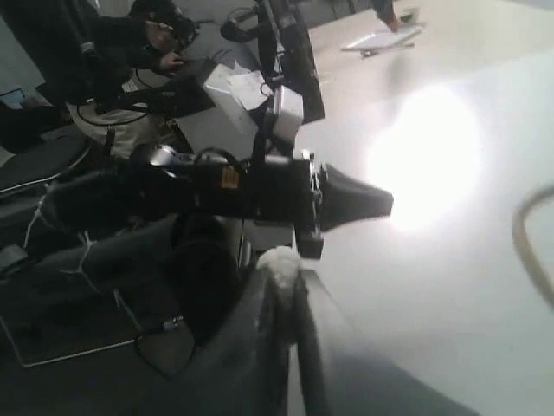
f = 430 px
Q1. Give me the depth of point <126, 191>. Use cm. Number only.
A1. 41

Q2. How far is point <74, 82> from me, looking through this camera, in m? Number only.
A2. 1.38

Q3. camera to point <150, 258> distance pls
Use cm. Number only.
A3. 44

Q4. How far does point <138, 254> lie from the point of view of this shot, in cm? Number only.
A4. 44

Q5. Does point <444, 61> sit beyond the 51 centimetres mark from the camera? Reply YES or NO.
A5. YES

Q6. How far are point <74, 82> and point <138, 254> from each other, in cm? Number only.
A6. 114

